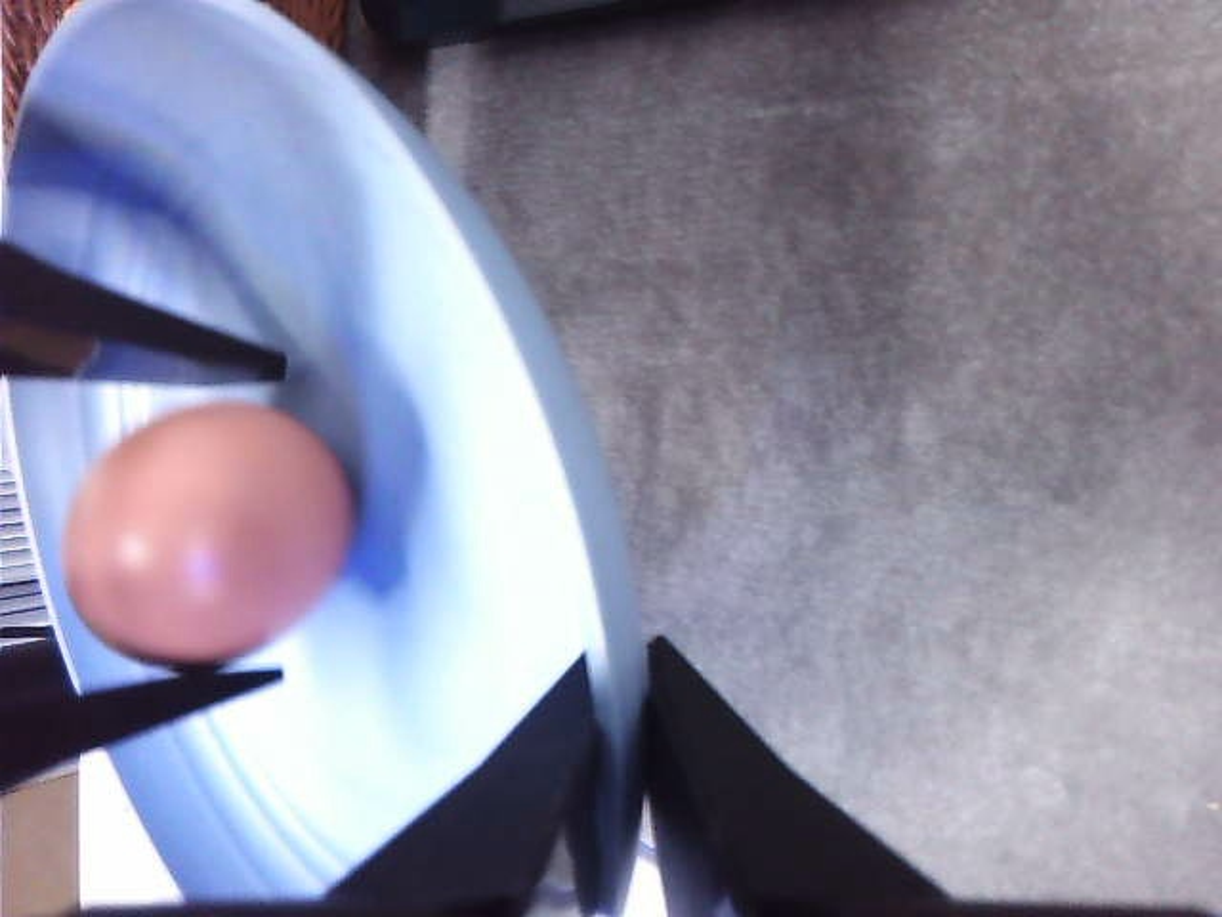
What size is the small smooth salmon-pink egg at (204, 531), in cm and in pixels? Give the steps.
True size ~ 4.3 cm
Opposite edges: (137, 431), (274, 636)
Size in the image = sqrt((274 - 137)**2 + (636 - 431)**2) = 247 px
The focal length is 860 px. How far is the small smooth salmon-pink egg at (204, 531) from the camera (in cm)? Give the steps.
Depth = focal length * true size / size in the image = 860 * 4.3 / 247 = 15.0 cm
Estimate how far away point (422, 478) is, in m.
0.148
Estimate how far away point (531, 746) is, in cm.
8.9
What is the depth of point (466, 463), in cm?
13.7
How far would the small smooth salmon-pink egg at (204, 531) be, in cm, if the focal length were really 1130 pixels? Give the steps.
Depth = focal length * true size / size in the image = 1130 * 4.3 / 247 = 19.7 cm
